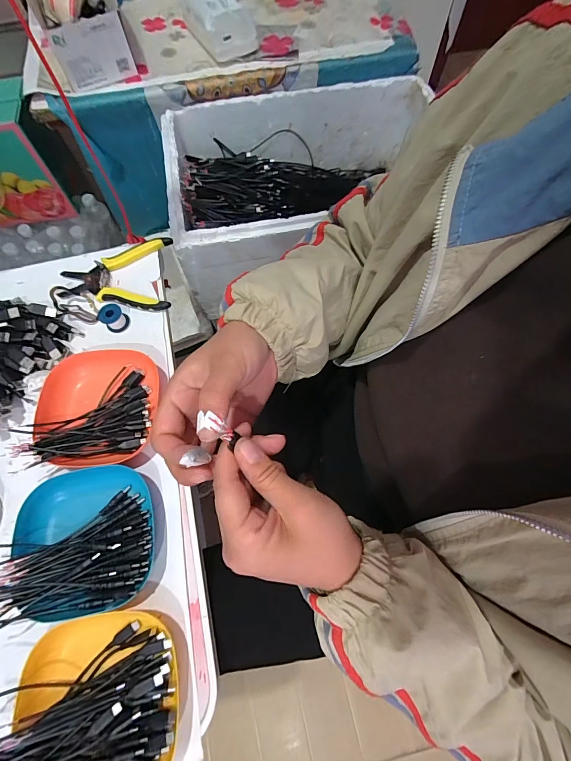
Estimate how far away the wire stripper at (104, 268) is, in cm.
50.9
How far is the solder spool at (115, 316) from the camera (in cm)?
48.0
